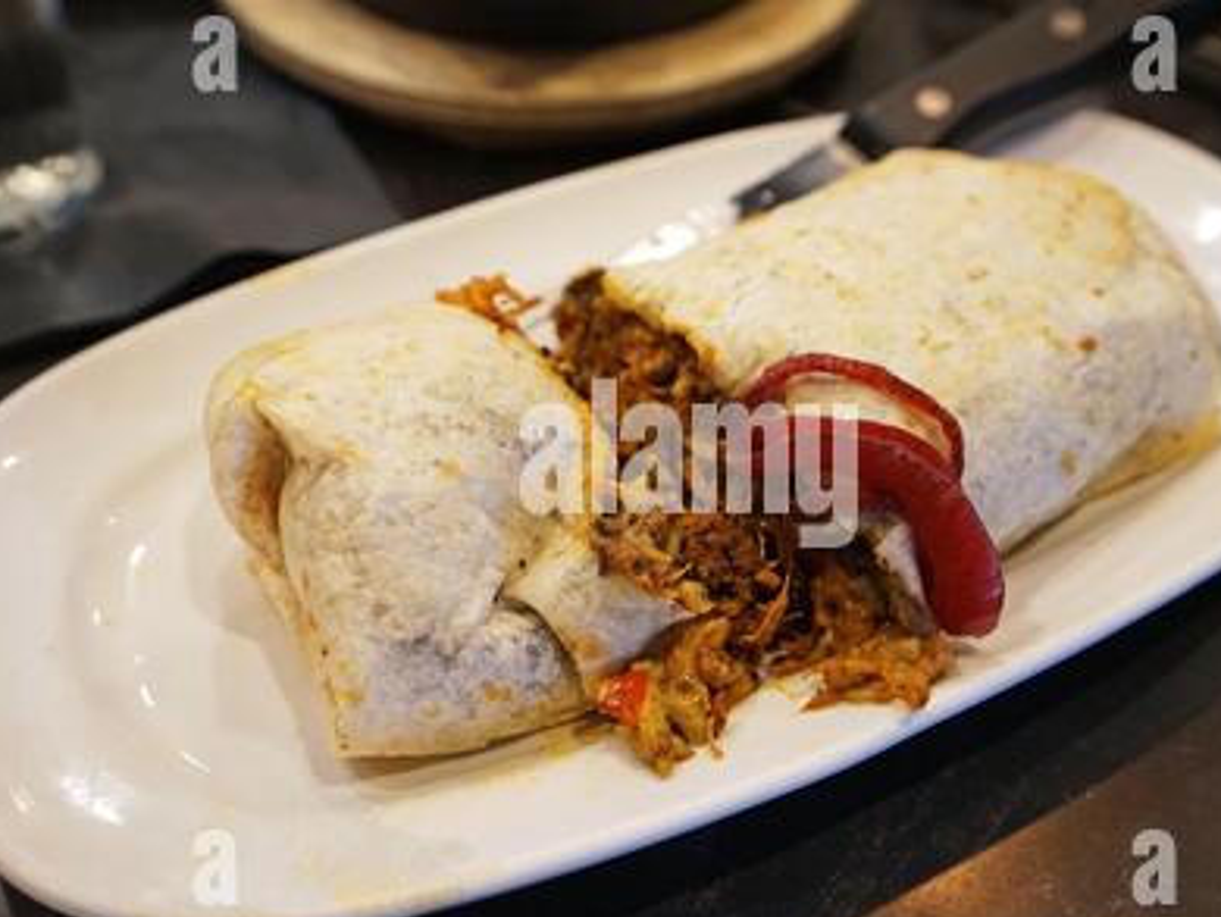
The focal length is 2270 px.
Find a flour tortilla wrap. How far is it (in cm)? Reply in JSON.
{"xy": [968, 320], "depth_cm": 42.2}
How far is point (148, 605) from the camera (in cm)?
41.3
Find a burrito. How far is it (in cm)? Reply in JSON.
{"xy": [715, 602], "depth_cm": 39.9}
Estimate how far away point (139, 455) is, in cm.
43.6
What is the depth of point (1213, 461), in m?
0.446
